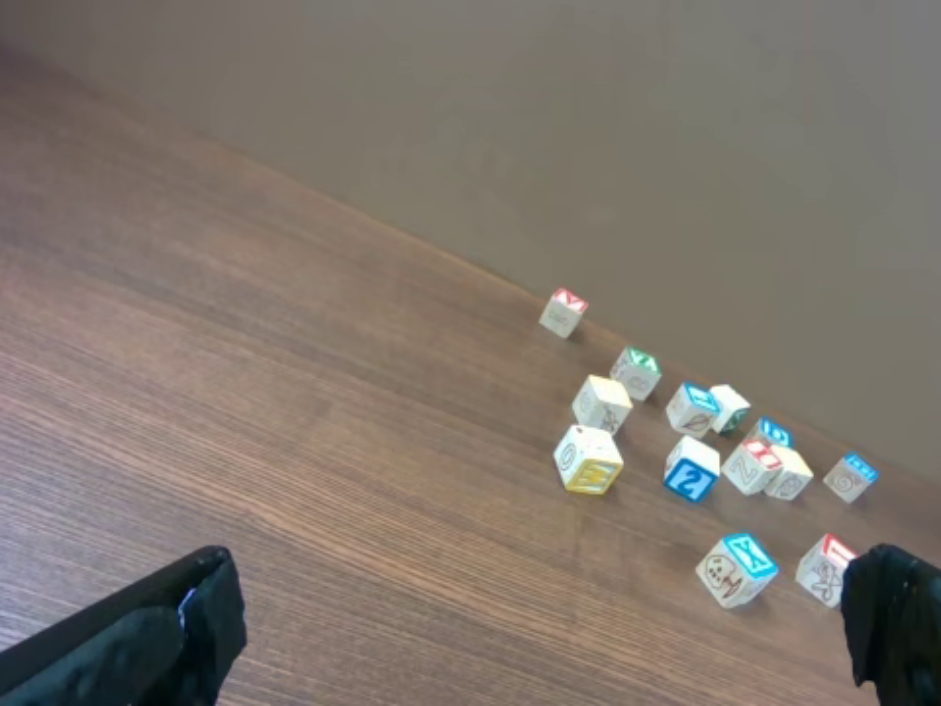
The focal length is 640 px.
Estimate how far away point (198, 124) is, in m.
0.588
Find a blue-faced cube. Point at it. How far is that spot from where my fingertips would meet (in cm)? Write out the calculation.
Where the fingertips would meet: pixel (547, 579), depth ≈ 9.5 cm
Blue-faced cube: pixel (738, 567), depth ≈ 37.3 cm
Forward = object depth - fingertip depth = 37.3 - 9.5 = 27.8 cm
Right of the fingertips ≈ 10.9 cm
Down from the fingertips ≈ 9.2 cm
Total distance = sqrt(forward^2 + right^2 + down^2) = sqrt(27.8^2 + 10.9^2 + 9.2^2) = 31.2 cm
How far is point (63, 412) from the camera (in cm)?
28.2
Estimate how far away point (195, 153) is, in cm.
54.5
